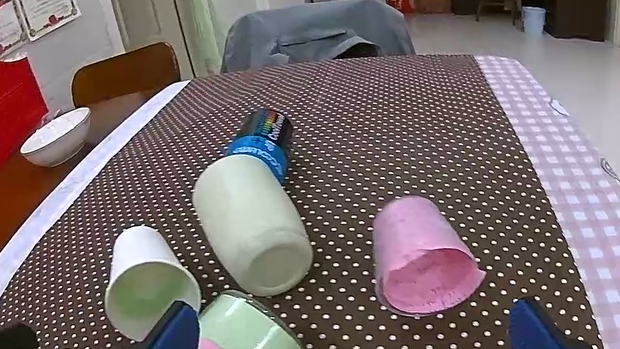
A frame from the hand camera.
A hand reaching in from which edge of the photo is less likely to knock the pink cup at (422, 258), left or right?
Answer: Left.
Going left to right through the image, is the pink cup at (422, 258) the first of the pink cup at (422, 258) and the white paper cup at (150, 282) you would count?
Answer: No.
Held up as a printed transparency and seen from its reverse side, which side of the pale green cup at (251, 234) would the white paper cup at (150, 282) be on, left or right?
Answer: Right.
